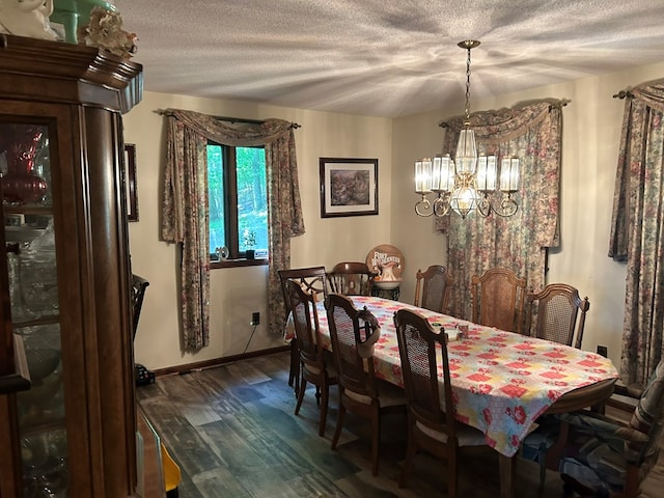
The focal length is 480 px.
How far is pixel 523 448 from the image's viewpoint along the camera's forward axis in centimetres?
234

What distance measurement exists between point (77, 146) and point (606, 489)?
2.41 metres

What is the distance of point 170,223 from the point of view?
433 centimetres

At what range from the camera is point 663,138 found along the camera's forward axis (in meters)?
3.41

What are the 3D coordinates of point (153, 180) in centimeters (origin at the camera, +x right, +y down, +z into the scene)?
(-160, -62, 431)

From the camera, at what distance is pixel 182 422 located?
355 cm

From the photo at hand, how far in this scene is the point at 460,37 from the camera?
2816mm

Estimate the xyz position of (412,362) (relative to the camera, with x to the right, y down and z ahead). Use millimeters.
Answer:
(406, 574, 2434)

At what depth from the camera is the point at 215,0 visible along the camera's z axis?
2.21 metres

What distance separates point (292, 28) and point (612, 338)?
335 centimetres

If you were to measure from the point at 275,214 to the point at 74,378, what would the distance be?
12.7 feet

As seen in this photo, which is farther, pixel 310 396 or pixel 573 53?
pixel 310 396

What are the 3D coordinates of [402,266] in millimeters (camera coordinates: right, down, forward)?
(823, 201, 5660)

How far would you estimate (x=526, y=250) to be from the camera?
4266mm

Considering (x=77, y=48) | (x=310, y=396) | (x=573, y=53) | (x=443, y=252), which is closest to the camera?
(x=77, y=48)

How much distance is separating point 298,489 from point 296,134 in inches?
136

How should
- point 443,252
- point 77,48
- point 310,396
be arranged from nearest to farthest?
point 77,48 < point 310,396 < point 443,252

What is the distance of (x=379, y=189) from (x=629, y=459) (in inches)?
162

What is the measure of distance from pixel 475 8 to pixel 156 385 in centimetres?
381

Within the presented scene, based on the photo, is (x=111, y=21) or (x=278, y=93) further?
(x=278, y=93)

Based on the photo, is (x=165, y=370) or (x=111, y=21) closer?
(x=111, y=21)

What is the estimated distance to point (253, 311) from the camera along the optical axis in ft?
16.2

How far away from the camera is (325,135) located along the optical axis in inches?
207
